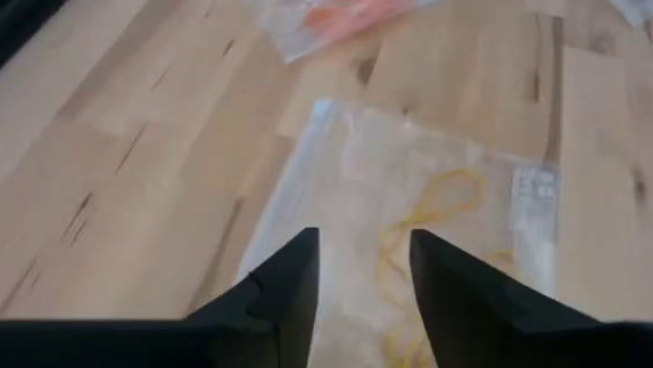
Input: The point at <520, 267> vs the point at <153, 11>: is the first one nearer the camera? (Y/N)
Output: Y
Input: What's the depth of the point at <55, 59> in this frame?
Output: approx. 9.7 inches
Input: Seen from the camera, which is farther off, the point at <608, 281> or the point at <622, 58>?
Output: the point at <622, 58>
Input: Let me know the depth of the point at <212, 154>.
Output: approx. 8.6 inches
Input: At what distance from the camera does the point at <616, 129> appear?
Output: approx. 9.5 inches
Input: Compute the norm of the vector from the point at <608, 281> to the point at <212, 154>.
Output: approx. 9.2 inches
Input: Can you measure the point at <520, 267> to the point at <622, 58>?
Output: approx. 7.8 inches
